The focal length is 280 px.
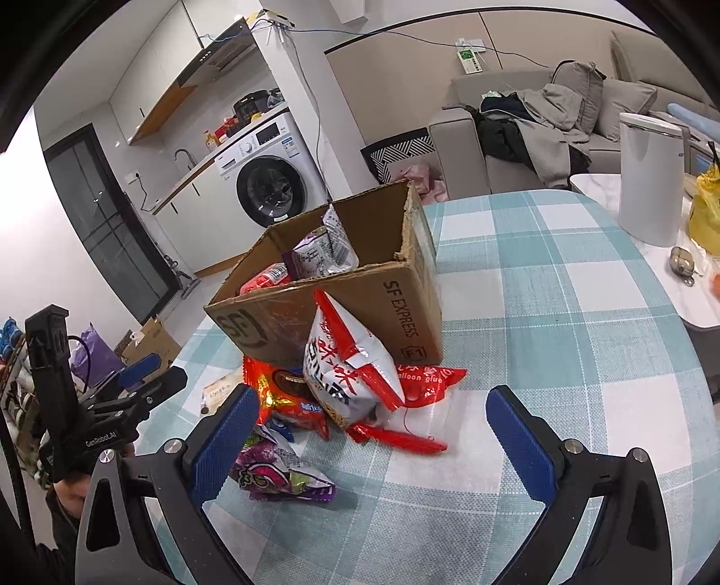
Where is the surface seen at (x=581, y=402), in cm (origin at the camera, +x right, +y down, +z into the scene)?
(15.8, 6.9, 15.7)

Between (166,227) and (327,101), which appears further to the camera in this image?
(166,227)

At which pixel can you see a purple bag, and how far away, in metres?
(279,473), 0.159 metres

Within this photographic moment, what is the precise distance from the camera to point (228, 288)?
0.278 m

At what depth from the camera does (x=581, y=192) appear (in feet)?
1.769

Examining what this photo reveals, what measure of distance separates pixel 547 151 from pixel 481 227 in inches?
35.50

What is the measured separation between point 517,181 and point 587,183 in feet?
1.659

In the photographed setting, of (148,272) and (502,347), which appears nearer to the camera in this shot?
(502,347)

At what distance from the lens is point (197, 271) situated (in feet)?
8.206

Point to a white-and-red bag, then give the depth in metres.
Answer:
(351, 360), 0.180 metres

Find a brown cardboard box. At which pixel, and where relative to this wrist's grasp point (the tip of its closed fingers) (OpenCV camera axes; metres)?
[405,311], offset (0.022, -0.036, 0.066)

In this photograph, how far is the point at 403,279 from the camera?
6.87 inches

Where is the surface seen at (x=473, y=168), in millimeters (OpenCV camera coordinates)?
(452, -646, 1072)

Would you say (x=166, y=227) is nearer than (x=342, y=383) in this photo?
No

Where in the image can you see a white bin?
(648, 176)

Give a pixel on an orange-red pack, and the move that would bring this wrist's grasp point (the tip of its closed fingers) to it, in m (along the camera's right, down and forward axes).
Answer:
(284, 392), offset (-0.073, 0.029, 0.078)

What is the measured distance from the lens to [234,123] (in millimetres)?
1537

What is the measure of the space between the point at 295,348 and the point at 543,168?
1.172 m

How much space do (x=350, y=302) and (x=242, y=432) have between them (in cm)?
12.5

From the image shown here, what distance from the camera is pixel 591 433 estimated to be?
0.448 ft

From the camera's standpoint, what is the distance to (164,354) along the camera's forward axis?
1.300 m

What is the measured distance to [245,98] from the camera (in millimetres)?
1392
